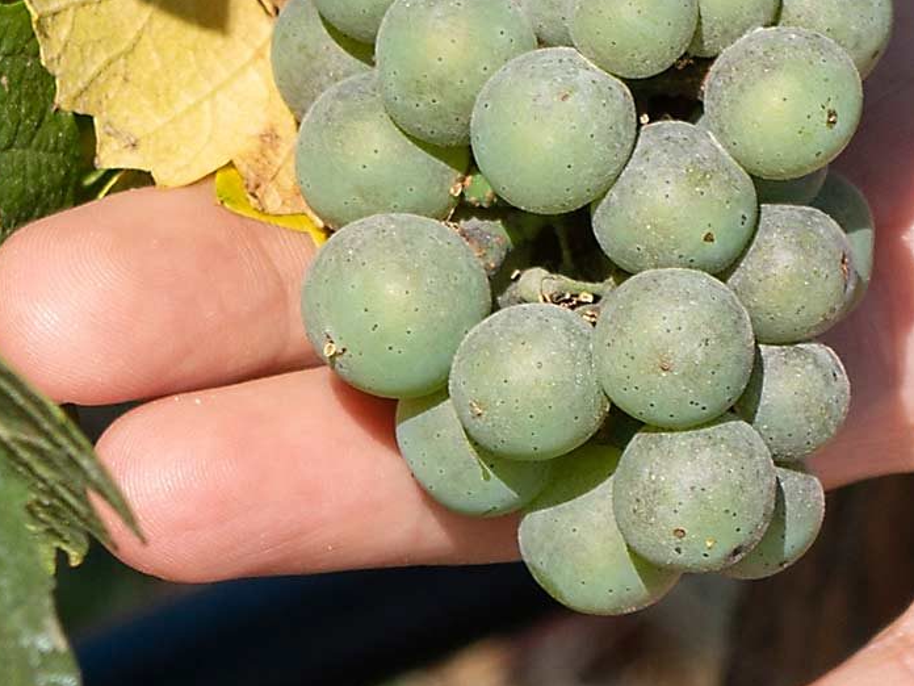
Could you tell me how far apart the yellow leaf located at x=176, y=40 and the green grape located at x=393, y=304 really are? No need to be exact. -> about 5 cm
How far does the camera sit from the green grape located at x=393, y=304? No need to be exact. -> about 19 cm
What's the distance to the yellow leaf located at x=176, y=40 from the camera position? No need to be exact. -> about 23 cm
